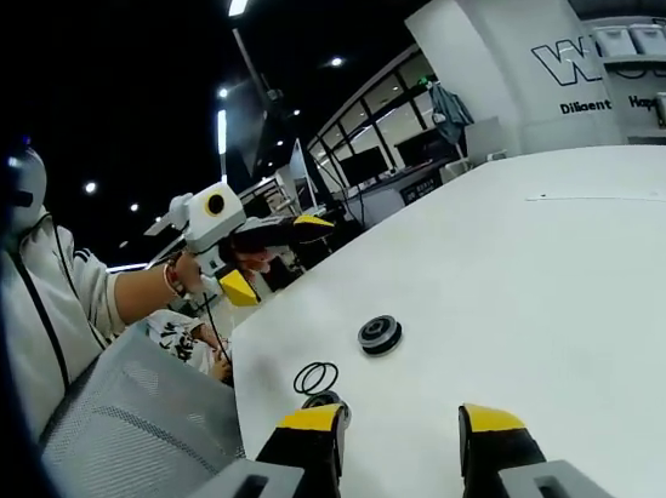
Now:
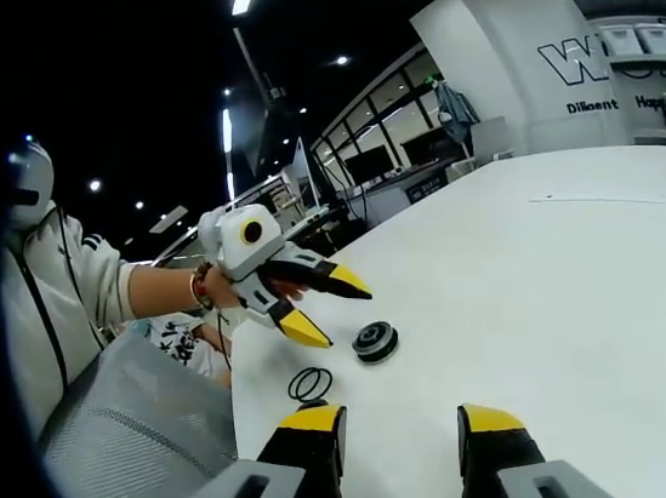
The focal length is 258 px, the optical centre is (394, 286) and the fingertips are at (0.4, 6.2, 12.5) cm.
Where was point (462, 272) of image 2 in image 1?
[461, 268]
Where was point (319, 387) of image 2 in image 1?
[325, 381]
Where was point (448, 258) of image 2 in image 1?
[446, 256]
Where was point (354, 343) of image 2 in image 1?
[359, 335]
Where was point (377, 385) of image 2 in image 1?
[381, 379]
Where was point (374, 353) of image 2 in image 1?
[378, 345]
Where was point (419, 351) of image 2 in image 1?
[420, 348]
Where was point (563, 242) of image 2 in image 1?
[558, 239]
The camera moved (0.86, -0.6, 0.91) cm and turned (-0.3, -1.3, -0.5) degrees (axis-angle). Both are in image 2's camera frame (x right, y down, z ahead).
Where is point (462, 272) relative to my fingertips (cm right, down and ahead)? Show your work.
Match in image 1: (461, 268)
Lens distortion: small
Corrected for the turn = (461, 268) rotated by (0.3, 1.3, 0.5) degrees = (467, 267)
Disparity in x = 467 - 462 = 5 px, too small to triangulate
Depth by eye ~ 30.6 cm
Right of the camera ~ 8.4 cm
Down from the camera ~ -1.8 cm
From the fingertips = (right, down, depth) - fingertips = (8.4, -1.8, 30.6) - (0.4, 6.2, 12.5) = (8.0, -8.0, 18.1) cm
Would closing now pinch that exact spot? no
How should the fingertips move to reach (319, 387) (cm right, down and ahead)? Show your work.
Match in image 1: (325, 381)
Lens distortion: too large to triangulate
Depth by eye ~ 23.5 cm
Right of the camera ~ -7.4 cm
Down from the camera ~ 10.0 cm
From the fingertips = (right, down, depth) - fingertips = (-7.4, 10.0, 23.5) - (0.4, 6.2, 12.5) = (-7.8, 3.8, 11.0) cm
Would closing now pinch that exact spot? no
